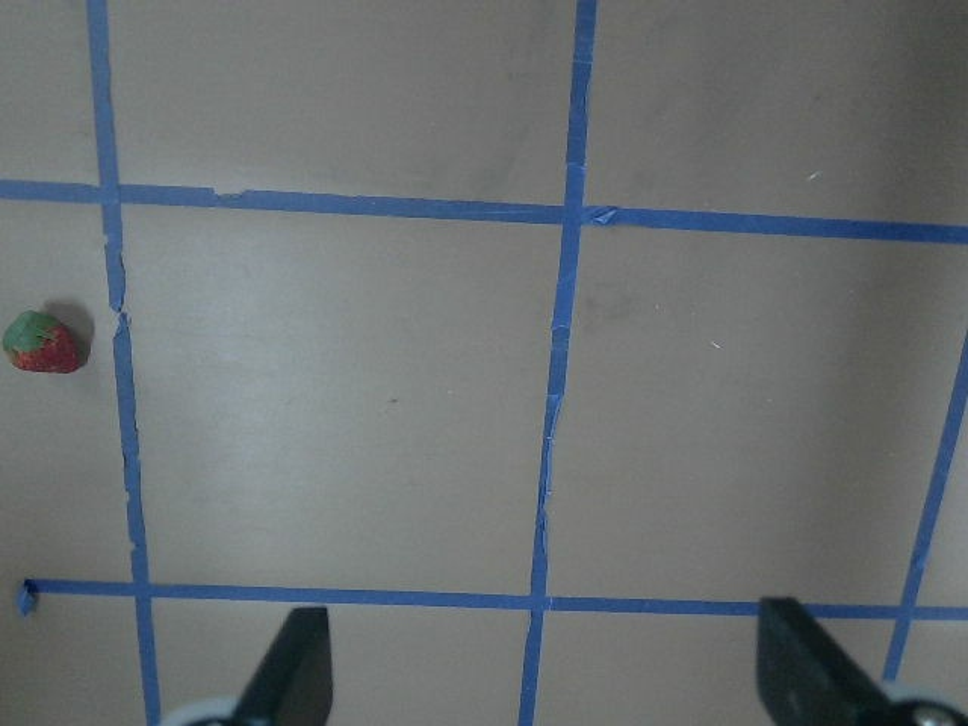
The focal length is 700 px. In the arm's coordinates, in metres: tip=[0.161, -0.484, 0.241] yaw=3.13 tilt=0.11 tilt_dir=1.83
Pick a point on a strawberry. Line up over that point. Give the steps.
Strawberry: pixel (38, 344)
Spot straight below the gripper: (499, 380)
Error right in the picture ≈ -0.235 m
Error up in the picture ≈ 0.032 m
Picture right, in the arm's axes = (cos(yaw), sin(yaw)) = (cos(3.13), sin(3.13)) = (-1.000, 0.012)
Picture up, in the arm's axes = (-sin(yaw), cos(yaw)) = (-0.012, -1.000)
Move = error right · picture right + error up · picture up = -0.235 · (-1.000, 0.012) + 0.032 · (-0.012, -1.000) = (0.235, -0.035) m
Goal = tip + move = (0.161, -0.484) + (0.235, -0.035) = (0.396, -0.519) m
Length of the move = √(0.235² + (-0.035)²) = 0.238 m
Lined up already (within 0.02 m)? 0.238 ≥ 0.02, so no
